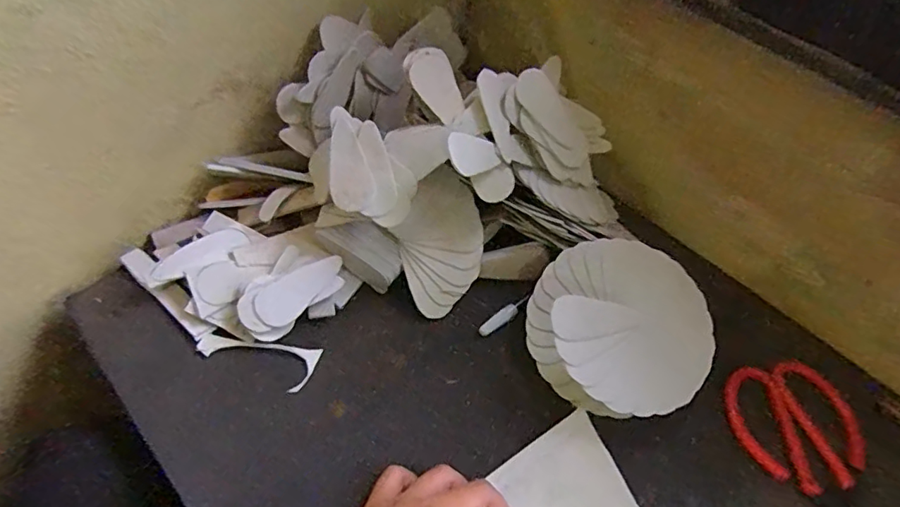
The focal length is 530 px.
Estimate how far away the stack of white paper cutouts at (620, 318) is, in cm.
40.9
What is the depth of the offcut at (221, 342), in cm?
38.7
